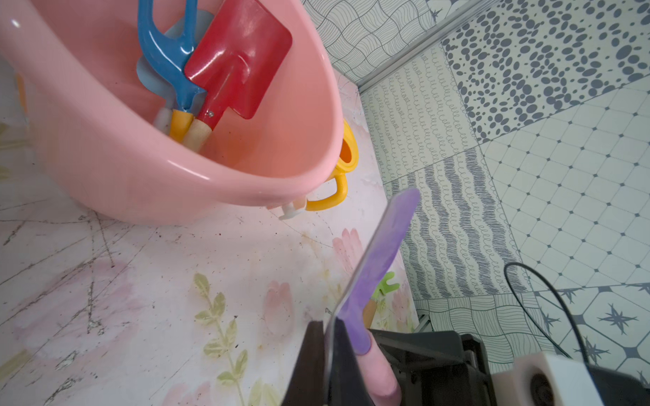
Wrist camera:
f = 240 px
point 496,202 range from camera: 23.9 inches
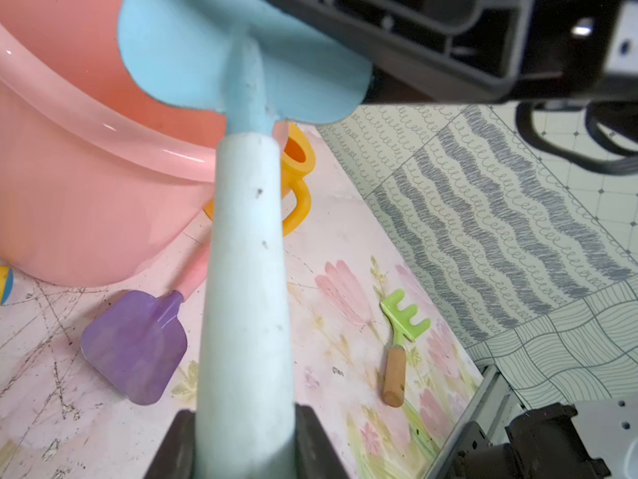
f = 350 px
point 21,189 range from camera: 6.5 inches
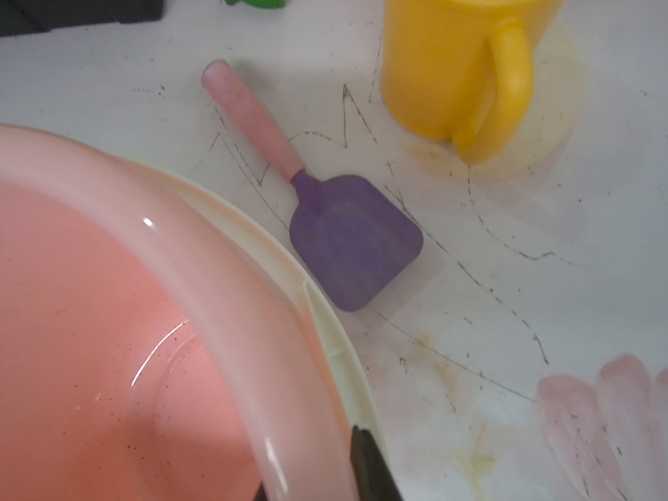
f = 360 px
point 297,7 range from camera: 11.9 inches
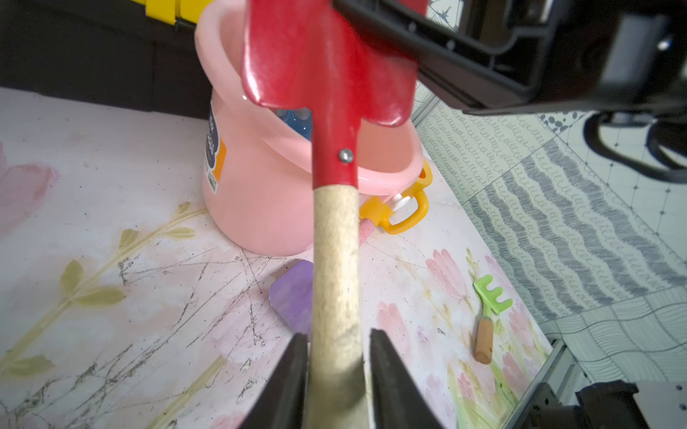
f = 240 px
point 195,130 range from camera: 13.4 inches
